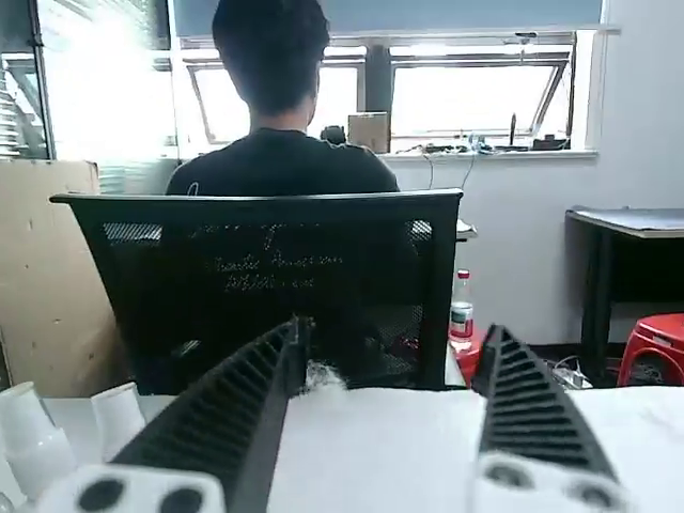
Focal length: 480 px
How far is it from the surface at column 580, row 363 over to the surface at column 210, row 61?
201.3cm.

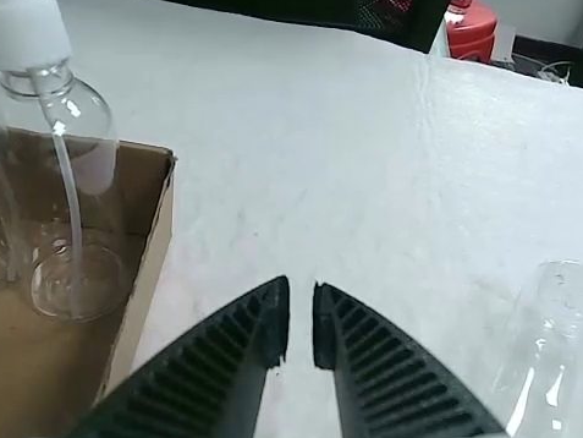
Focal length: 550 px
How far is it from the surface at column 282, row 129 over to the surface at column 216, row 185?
6.7cm.

